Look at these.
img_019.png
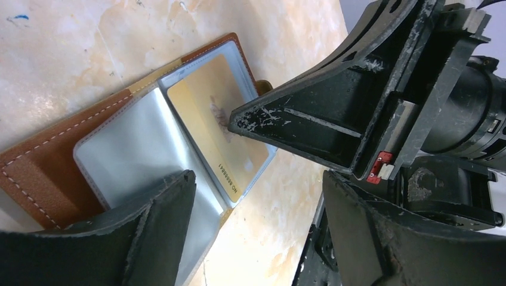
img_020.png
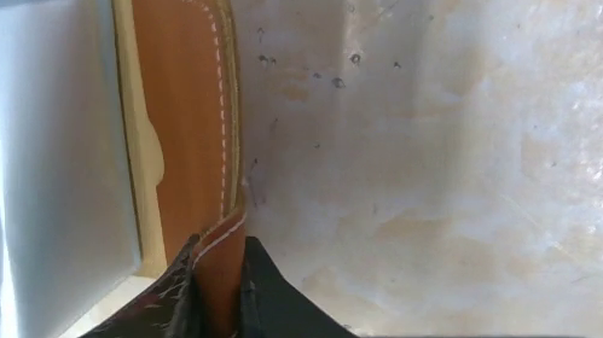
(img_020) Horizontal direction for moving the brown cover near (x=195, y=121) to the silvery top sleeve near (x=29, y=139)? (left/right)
Left

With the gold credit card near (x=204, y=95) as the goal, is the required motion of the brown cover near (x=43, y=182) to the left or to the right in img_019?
Right

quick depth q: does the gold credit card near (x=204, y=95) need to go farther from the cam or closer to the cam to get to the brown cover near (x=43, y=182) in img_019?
Closer

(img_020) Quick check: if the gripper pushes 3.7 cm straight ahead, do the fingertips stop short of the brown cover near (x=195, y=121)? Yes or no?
No

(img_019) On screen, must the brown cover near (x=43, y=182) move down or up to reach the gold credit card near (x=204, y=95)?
Up

